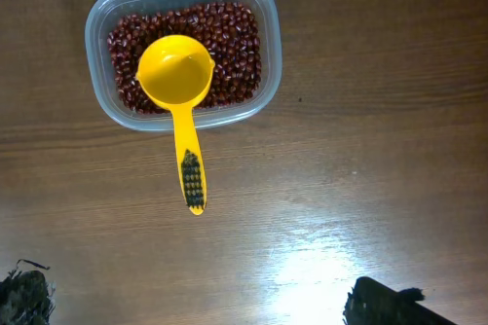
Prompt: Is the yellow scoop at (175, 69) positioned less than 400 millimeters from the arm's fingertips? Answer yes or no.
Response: yes

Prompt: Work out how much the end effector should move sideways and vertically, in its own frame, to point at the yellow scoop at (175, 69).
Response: left: 25 millimeters; up: 40 millimeters

